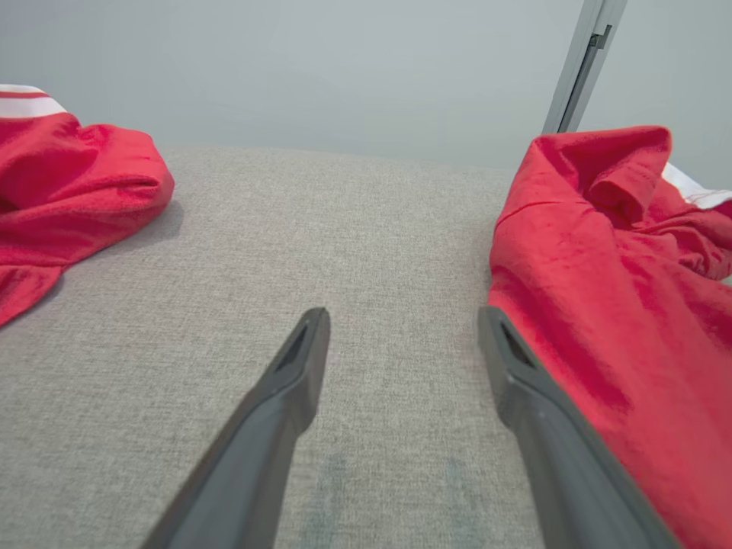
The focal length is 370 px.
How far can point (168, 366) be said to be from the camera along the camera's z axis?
0.595 feet

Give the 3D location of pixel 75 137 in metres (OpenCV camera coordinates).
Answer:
(-0.179, -0.085, 0.251)

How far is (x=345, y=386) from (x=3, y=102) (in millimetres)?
238

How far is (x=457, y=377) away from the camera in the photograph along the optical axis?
0.176m

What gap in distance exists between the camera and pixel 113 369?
0.180 m

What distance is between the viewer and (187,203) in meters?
0.294

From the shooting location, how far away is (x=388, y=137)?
0.678 metres

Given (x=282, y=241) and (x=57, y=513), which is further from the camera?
(x=282, y=241)

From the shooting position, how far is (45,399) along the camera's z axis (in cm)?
16.9

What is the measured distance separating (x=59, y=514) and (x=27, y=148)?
0.181 m

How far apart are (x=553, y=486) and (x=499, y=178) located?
1.218ft

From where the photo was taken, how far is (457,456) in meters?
0.149

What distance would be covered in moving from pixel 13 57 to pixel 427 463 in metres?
0.865

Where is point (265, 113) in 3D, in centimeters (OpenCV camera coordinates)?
(-16.7, -27.3, 66.6)

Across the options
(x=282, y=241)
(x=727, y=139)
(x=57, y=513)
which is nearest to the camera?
(x=57, y=513)

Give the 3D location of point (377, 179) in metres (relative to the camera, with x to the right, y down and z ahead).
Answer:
(0.012, -0.088, 0.352)

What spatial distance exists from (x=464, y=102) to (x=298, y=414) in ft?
2.175

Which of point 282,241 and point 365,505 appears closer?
point 365,505

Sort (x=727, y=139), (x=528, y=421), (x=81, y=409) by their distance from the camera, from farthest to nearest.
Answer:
(x=727, y=139), (x=81, y=409), (x=528, y=421)

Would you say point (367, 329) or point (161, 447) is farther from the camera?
point (367, 329)

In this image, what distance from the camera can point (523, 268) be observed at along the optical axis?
0.178 meters

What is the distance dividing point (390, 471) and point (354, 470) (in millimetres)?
14

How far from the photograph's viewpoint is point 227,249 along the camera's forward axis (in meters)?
0.248
